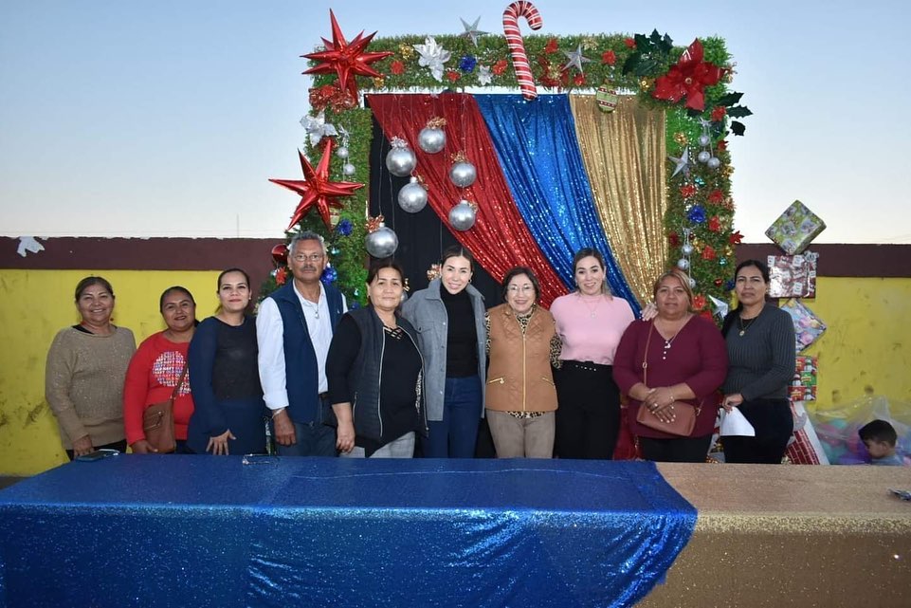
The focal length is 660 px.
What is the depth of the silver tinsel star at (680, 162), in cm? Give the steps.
Edges: (685, 148), (685, 173)
Actual span ≈ 18.5 cm
Span in pixels = 173 − 148 = 25 px
Distance from the camera = focal length × actual span / span in pixels = 660 × 18.5 / 25 = 488.4 cm
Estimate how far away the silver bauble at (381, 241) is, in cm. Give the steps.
Edges: (382, 223), (382, 258)
Actual span ≈ 24.2 cm
Span in pixels = 258 − 223 = 35 px
Distance from the camera = focal length × actual span / span in pixels = 660 × 24.2 / 35 = 456.3 cm
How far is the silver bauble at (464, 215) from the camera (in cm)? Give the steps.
Edges: (462, 199), (462, 231)
Actual span ≈ 22.9 cm
Span in pixels = 231 − 199 = 32 px
Distance from the camera = focal length × actual span / span in pixels = 660 × 22.9 / 32 = 472.3 cm
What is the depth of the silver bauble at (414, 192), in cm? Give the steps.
Edges: (423, 185), (402, 209)
Actual span ≈ 22.4 cm
Span in pixels = √((423 − 402)² + (209 − 185)²) = 32 px
Distance from the camera = focal length × actual span / span in pixels = 660 × 22.4 / 32 = 462.0 cm
